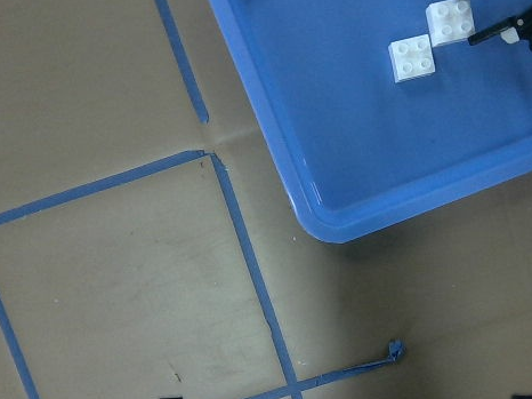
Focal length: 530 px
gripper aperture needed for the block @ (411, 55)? Around 3.5 cm, I'd say.
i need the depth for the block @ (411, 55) Its depth is about 45.1 cm.
